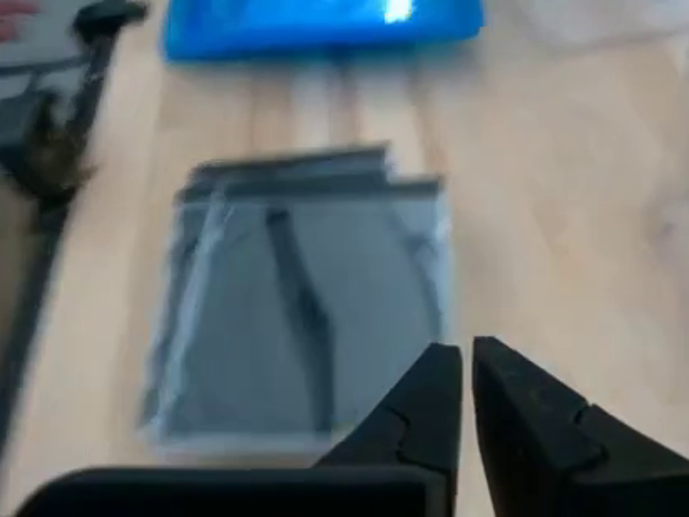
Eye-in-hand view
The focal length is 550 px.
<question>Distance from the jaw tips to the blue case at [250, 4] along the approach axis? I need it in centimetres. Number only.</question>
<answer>35.2</answer>
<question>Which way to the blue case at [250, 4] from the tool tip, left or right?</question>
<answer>left</answer>
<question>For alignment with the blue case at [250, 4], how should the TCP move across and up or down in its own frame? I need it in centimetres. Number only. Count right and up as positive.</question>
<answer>(-13.5, 9.5)</answer>
